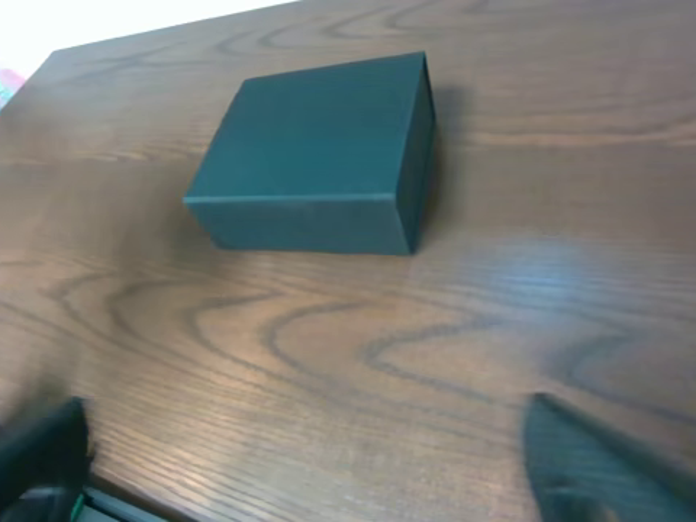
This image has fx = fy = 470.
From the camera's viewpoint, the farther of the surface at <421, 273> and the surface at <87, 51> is the surface at <87, 51>.
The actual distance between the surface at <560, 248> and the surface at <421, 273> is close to 111 mm.
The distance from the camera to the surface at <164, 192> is 584 mm.
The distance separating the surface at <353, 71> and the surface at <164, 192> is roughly 286 mm.
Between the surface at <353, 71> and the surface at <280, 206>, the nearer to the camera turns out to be the surface at <280, 206>.
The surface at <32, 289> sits 557 mm from the camera.
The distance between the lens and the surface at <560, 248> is 396 mm.
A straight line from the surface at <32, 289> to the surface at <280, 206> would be 387 mm long.
